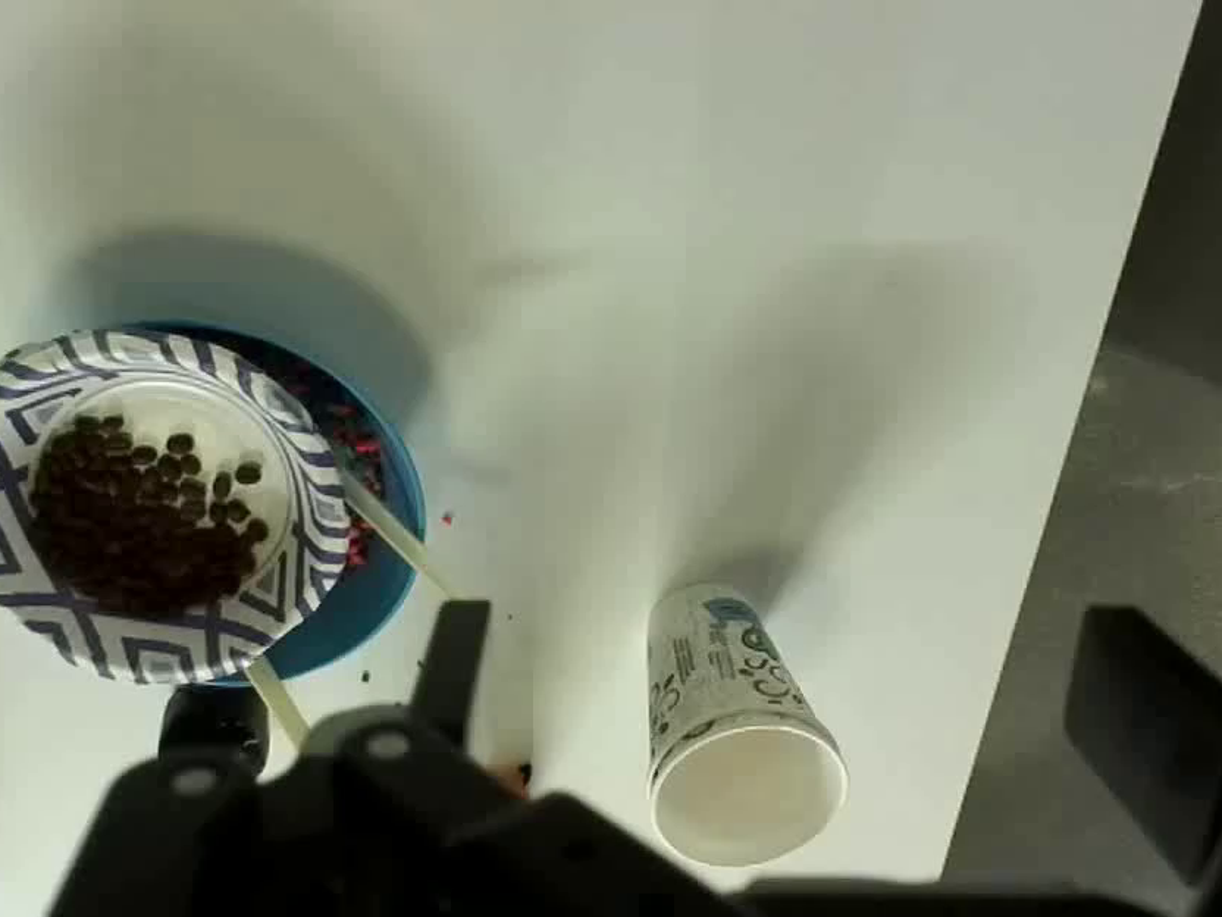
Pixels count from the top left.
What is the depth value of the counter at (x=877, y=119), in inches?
17.6 inches.
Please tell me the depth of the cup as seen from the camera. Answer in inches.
19.9 inches.
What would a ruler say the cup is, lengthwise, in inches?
5.1 inches.
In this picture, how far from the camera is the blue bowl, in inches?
19.4 inches.
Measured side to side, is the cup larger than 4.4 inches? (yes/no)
No.
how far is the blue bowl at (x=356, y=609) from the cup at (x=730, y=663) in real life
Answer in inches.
6.9 inches.
